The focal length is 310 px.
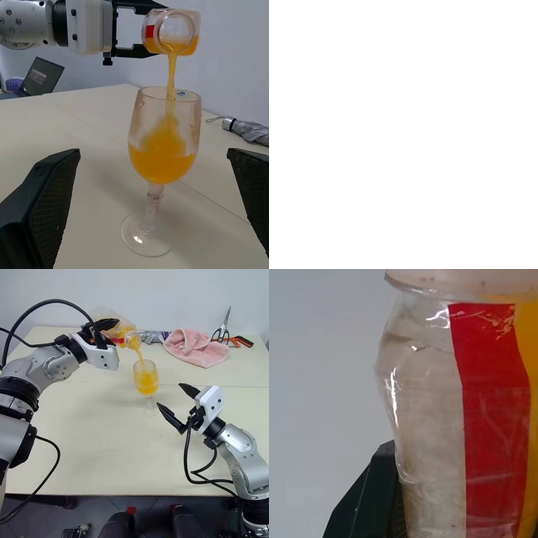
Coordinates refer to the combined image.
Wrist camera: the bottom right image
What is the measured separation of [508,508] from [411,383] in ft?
0.114

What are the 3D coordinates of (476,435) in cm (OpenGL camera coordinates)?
(1.4, -0.6, -5.9)

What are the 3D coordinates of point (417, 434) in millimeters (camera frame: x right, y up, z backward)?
(3, -6, -63)

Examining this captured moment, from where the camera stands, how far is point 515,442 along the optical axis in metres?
0.059

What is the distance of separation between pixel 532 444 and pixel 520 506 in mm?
15

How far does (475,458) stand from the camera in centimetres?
6.1

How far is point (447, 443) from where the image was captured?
0.062m

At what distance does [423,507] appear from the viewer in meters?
0.068

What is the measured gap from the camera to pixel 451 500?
0.065 meters

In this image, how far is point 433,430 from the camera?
0.062 meters

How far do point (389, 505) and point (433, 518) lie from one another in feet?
0.040

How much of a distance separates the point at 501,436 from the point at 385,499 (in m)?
0.027

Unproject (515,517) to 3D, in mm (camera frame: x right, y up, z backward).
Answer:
(25, -26, -65)

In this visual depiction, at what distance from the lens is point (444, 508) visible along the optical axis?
0.066 m

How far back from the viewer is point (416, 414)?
0.202 ft

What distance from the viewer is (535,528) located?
0.234ft

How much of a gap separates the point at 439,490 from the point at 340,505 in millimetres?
21
